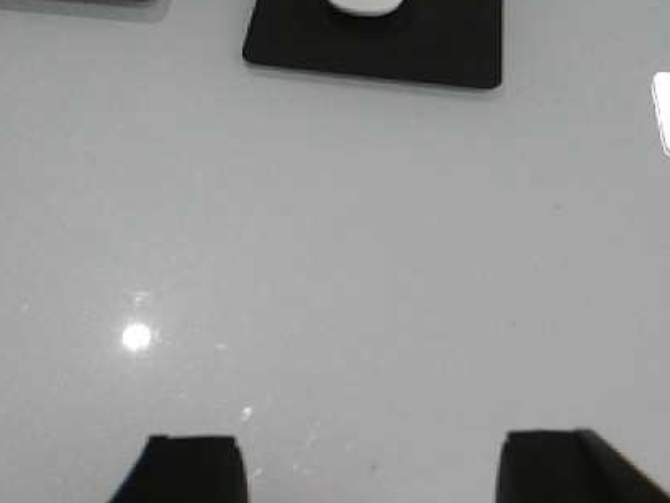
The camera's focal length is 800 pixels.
Of the two, pixel (171, 415) and pixel (189, 126), the one nearest the camera is pixel (171, 415).
Pixel (665, 464) has a depth from the camera of 35.5 centimeters.
Pixel (656, 284) has a depth from the camera of 41.5 centimeters.
